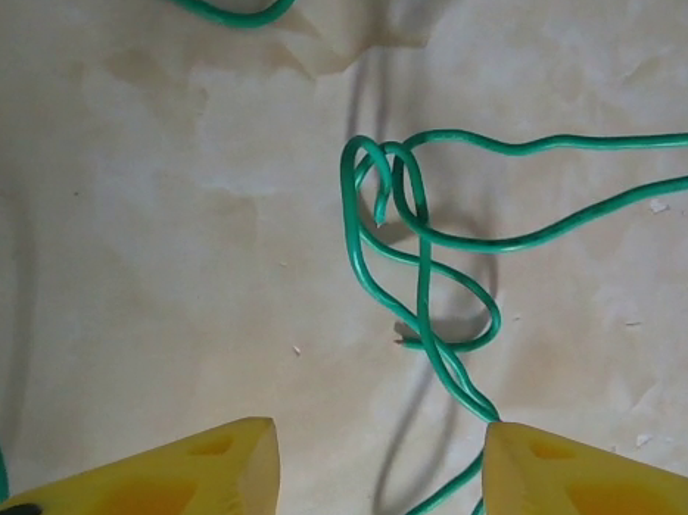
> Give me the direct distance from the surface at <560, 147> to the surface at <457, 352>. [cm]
roughly 7.2 centimetres
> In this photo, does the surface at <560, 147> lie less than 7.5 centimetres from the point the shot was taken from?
No.
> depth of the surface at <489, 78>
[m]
I'd estimate 0.163 metres.
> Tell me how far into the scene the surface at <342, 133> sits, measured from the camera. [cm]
Around 14.4 centimetres.
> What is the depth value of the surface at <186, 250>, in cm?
I'd say 12.9 centimetres.
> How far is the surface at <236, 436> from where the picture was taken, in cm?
It's 8.5 centimetres away.
